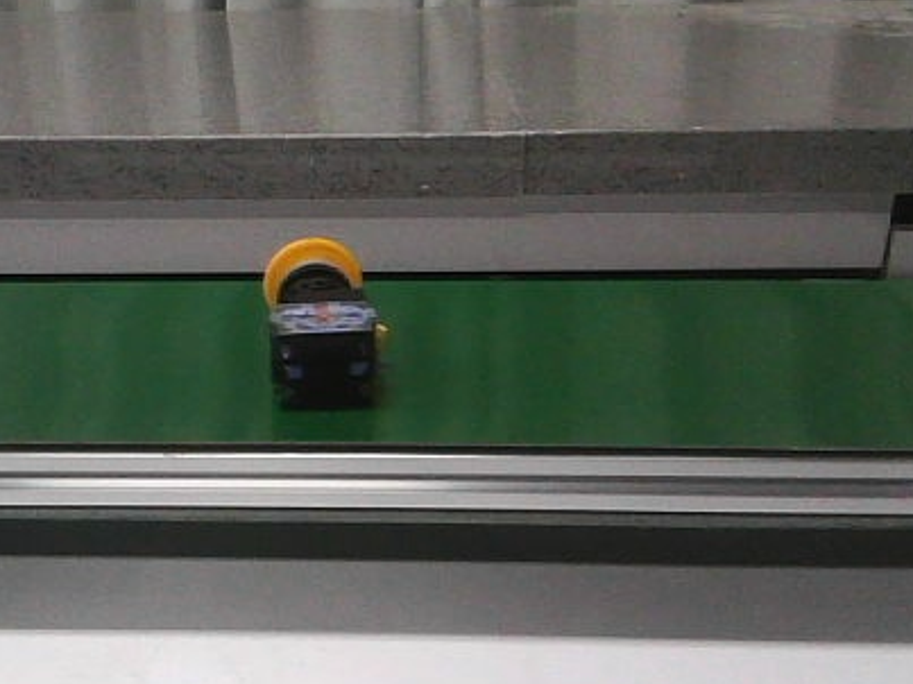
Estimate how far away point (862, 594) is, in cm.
39.0
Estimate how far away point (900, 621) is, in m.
0.38
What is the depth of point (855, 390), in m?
0.38
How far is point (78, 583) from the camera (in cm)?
40.6
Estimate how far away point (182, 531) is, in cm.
43.8
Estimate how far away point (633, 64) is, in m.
1.25
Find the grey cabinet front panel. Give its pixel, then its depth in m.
(624, 243), 0.680 m
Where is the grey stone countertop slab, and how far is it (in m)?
(91, 103), 1.288 m
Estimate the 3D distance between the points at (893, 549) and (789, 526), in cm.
3.7
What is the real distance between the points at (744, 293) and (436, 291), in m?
0.13
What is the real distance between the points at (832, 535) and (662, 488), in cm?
10.9
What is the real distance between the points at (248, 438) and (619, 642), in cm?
14.0
